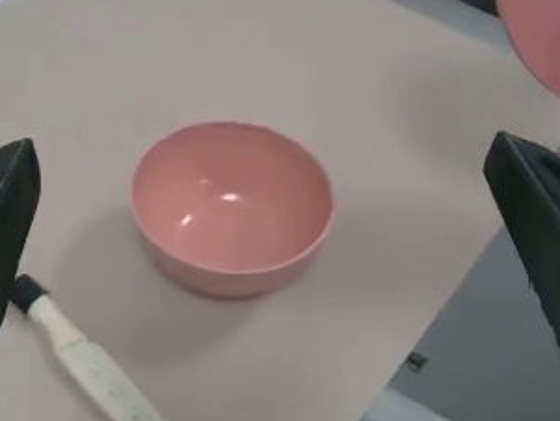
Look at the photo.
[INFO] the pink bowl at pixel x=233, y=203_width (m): 0.15
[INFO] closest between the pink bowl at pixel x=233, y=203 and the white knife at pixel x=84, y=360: white knife
